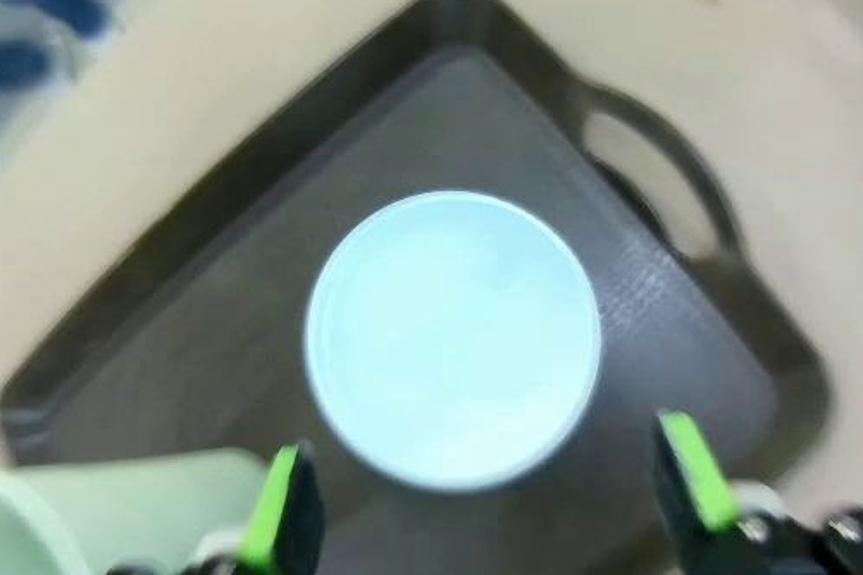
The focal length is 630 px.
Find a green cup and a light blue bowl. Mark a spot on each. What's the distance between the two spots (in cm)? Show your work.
Green cup: pixel (26, 541), depth: about 18.6 cm
Light blue bowl: pixel (452, 326), depth: about 23.6 cm
Offset across the image: about 19.0 cm
Depth offset = 23.6 - 18.6 = 5.0 cm
Straight-line distance = sqrt(offset across the image^2 + depth offset^2) = sqrt(19.0^2 + 5.0^2) = 19.6 cm
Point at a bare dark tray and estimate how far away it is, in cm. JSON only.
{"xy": [176, 357], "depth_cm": 31.4}
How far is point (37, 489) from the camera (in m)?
0.149
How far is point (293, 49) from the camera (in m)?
0.335
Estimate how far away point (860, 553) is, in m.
0.071
